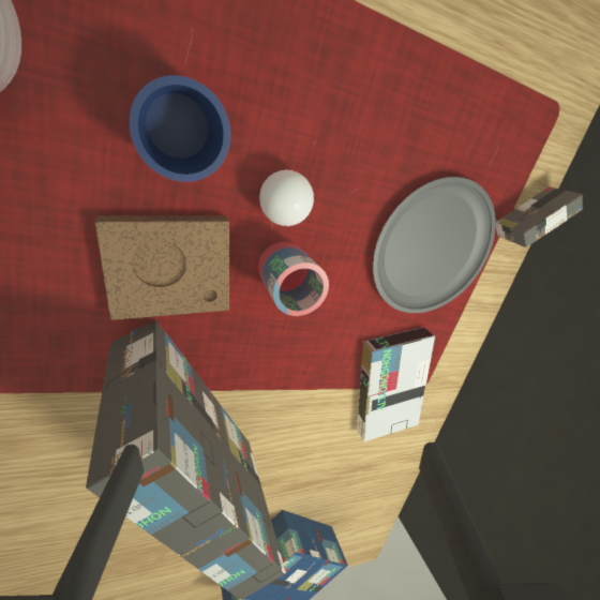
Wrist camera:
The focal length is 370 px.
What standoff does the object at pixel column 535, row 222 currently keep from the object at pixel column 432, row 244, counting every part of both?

0.4 inches

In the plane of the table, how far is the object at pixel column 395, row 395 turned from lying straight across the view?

89 degrees

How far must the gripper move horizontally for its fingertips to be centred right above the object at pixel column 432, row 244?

9.0 inches

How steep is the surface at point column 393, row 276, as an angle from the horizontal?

1 degree

